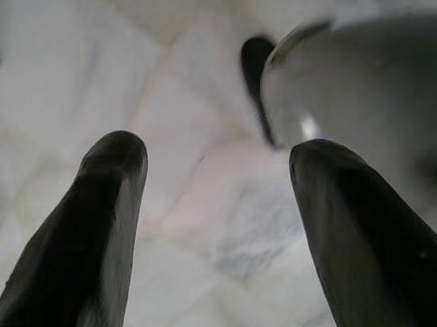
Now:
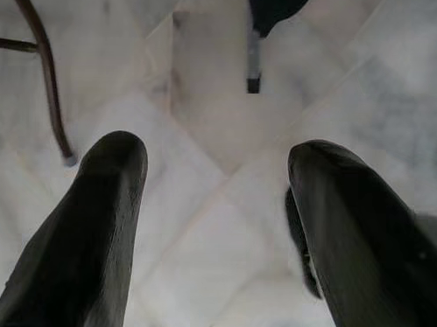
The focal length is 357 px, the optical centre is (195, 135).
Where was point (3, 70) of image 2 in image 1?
out of view
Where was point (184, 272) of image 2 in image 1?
hidden
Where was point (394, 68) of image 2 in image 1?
out of view
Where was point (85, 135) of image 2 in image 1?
out of view
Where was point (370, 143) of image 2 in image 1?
out of view
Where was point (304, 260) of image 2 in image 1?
[261, 117]
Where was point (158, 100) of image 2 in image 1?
out of view
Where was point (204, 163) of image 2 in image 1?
[140, 39]
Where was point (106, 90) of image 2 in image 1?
out of view
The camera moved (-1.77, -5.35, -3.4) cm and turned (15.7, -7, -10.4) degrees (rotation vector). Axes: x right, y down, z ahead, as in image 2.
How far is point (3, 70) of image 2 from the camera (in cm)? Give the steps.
In image 1: out of view, so can't triangulate
Depth ≈ 78.3 cm
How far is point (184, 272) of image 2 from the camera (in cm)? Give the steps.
In image 1: hidden, so can't triangulate
Depth ≈ 64.0 cm
